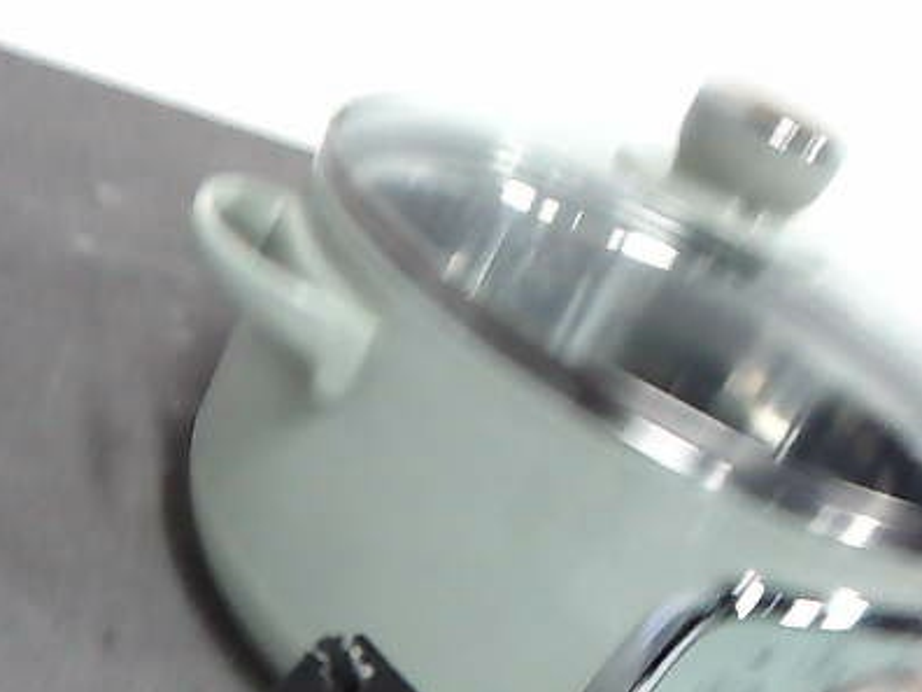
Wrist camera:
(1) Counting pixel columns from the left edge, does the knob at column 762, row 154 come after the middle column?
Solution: yes
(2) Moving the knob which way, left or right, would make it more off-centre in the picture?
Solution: right
